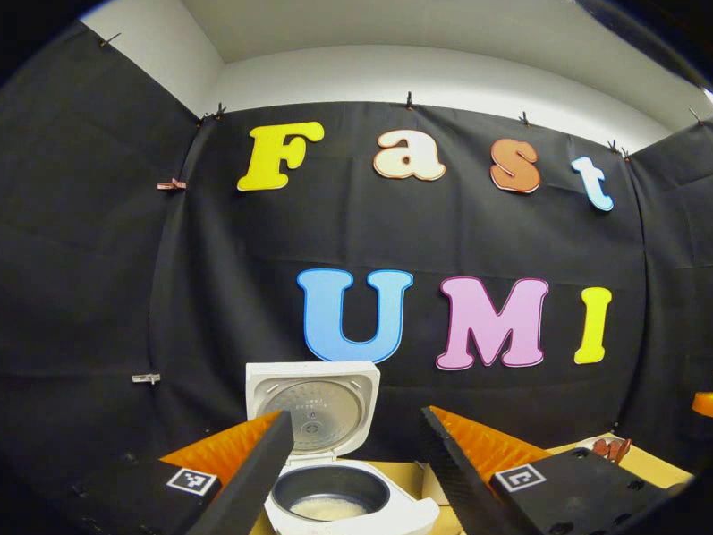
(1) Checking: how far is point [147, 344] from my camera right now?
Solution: 0.713 m
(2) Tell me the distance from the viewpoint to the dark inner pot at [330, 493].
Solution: 0.401 m
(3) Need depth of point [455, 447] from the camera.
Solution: 0.092 m
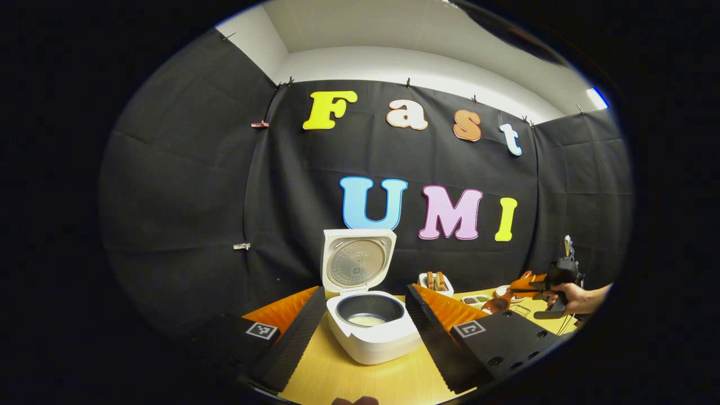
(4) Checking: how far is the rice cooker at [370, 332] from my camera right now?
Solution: 0.308 m
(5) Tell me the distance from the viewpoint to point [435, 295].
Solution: 0.115 m
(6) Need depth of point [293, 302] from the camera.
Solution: 0.110 m
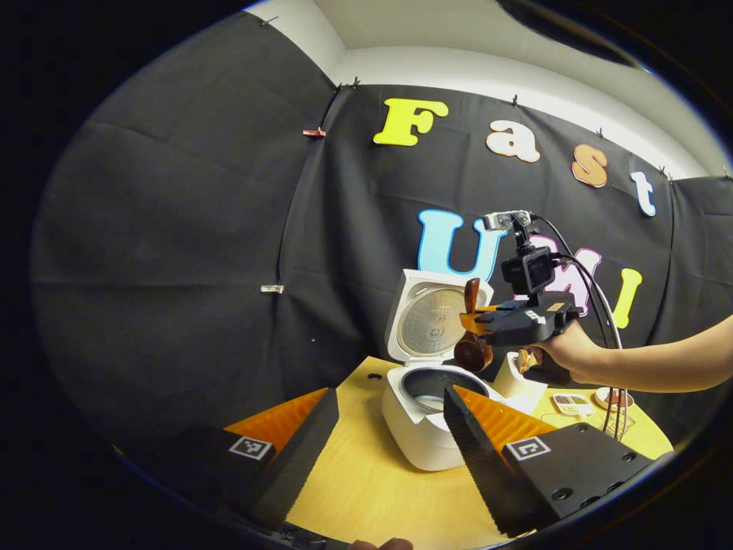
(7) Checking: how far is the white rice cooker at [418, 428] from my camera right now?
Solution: 0.322 m
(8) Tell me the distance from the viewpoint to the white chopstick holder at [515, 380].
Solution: 0.498 m
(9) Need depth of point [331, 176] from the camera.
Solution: 0.915 m
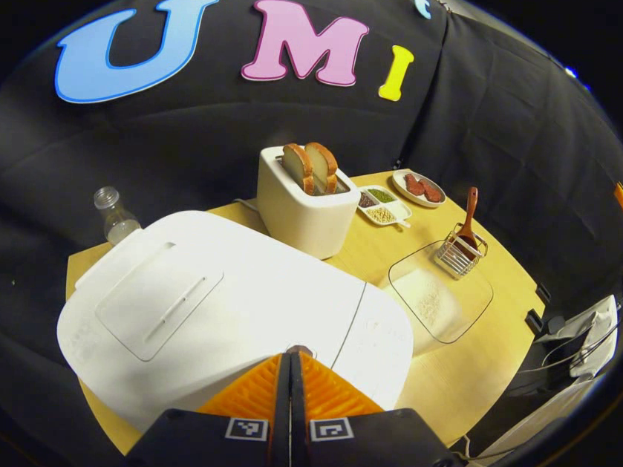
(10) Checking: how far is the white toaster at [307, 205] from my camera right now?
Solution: 0.346 m
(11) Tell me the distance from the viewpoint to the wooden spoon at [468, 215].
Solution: 0.476 m
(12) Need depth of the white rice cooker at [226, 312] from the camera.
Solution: 0.153 m
